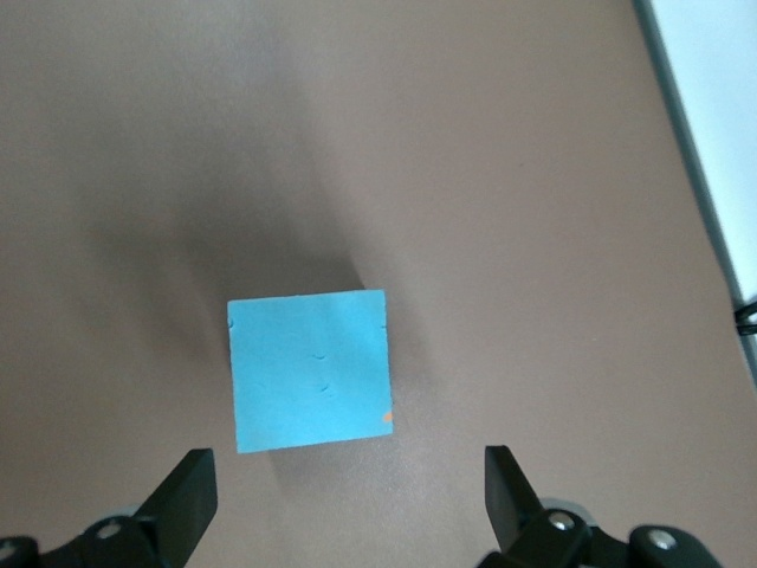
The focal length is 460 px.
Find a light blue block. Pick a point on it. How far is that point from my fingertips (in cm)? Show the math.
Where the fingertips would meet: at (350, 452), depth ≈ 16.4 cm
Light blue block: at (309, 354), depth ≈ 17.8 cm
Forward = object depth - fingertip depth = 17.8 - 16.4 = 1.4 cm
Right of the fingertips ≈ -1.7 cm
Down from the fingertips ≈ -3.3 cm
Distance = sqrt(forward^2 + right^2 + down^2) = sqrt(1.4^2 + (-1.7)^2 + (-3.3)^2) = 4.0 cm
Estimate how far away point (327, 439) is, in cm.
17.9
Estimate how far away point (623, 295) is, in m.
0.262
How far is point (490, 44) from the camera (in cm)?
25.0
